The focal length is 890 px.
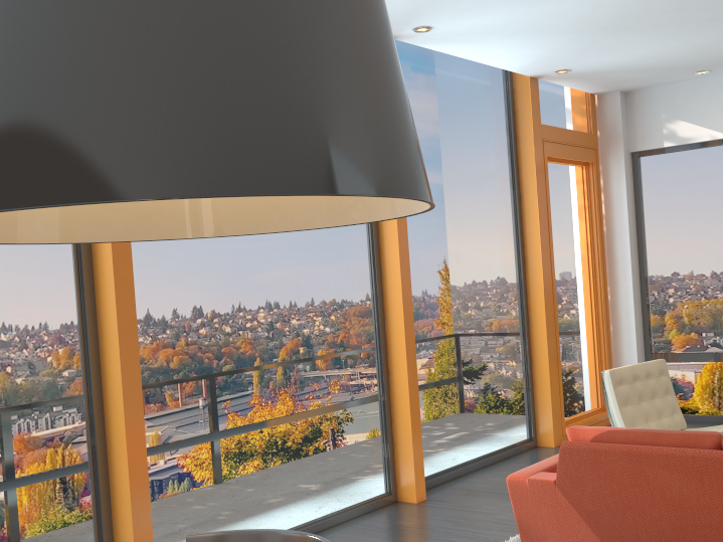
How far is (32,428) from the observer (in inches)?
164

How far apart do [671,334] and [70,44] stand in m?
8.22

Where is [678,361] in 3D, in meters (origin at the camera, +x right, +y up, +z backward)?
(2.98, -0.85, -8.24)

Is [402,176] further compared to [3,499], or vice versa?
[3,499]

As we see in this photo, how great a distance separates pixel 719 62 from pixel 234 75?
749 centimetres

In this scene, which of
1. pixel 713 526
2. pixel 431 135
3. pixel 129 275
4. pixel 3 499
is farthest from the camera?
pixel 431 135

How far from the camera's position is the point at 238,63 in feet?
2.55

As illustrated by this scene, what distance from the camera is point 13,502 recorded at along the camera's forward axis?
406 cm

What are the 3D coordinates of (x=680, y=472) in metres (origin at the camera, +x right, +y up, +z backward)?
(1.21, -0.76, -3.32)

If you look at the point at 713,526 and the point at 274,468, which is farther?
the point at 274,468

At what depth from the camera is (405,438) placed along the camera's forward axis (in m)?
6.01

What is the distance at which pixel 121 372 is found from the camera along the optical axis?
14.1ft

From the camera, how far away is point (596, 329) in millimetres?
8376

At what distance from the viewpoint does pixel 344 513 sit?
18.6 ft

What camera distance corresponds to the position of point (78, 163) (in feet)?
2.44

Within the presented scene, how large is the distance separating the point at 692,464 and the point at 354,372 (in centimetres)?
289

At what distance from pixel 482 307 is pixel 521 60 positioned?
1.95m

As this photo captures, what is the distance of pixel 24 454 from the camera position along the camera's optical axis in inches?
162

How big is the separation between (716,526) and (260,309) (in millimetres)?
2871

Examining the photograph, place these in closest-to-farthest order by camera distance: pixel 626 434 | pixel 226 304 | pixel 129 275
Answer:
pixel 626 434
pixel 129 275
pixel 226 304

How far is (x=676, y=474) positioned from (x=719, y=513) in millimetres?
206

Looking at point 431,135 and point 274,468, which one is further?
point 431,135

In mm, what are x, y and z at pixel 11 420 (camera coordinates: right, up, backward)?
(-1568, -674, -4079)
